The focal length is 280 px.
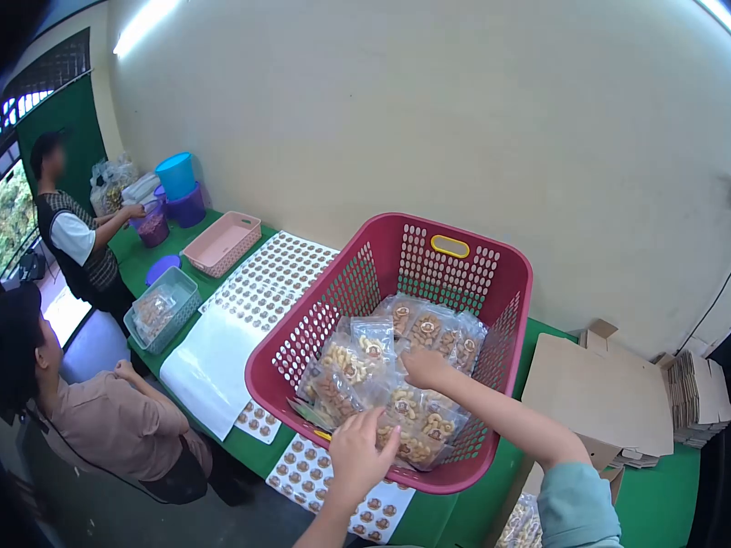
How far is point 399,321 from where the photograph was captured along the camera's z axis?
731 mm

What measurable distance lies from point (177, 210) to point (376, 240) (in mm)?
1248

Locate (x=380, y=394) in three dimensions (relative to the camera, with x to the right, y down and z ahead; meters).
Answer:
(0.027, 0.243, 0.530)

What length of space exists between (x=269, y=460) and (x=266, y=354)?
33.1 cm

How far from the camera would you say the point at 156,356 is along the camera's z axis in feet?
2.466

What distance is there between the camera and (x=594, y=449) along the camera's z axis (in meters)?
0.458

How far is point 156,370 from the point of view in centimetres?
72.0

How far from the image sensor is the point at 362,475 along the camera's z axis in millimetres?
276

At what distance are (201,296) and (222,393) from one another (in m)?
0.422

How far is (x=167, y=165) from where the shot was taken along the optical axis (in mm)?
1085

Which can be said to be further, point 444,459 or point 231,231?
point 231,231

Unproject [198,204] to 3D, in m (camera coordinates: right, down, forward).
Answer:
(-0.952, -0.391, 1.344)

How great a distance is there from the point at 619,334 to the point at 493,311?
1.766 ft

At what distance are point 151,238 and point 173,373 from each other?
2.915 feet

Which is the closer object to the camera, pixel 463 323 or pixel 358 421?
pixel 358 421

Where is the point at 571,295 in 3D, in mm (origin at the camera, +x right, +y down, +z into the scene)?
(663, 69, 726)

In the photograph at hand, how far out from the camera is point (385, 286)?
84.5cm

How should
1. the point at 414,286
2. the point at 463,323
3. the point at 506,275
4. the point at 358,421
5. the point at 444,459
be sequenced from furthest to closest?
1. the point at 414,286
2. the point at 463,323
3. the point at 506,275
4. the point at 444,459
5. the point at 358,421

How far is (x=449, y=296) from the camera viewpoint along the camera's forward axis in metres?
0.785

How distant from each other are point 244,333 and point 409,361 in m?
0.605

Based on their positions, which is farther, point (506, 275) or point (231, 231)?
point (231, 231)

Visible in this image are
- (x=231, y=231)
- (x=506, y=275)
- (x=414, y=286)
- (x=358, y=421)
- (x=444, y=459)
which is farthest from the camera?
(x=231, y=231)

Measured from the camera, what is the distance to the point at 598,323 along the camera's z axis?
696 mm
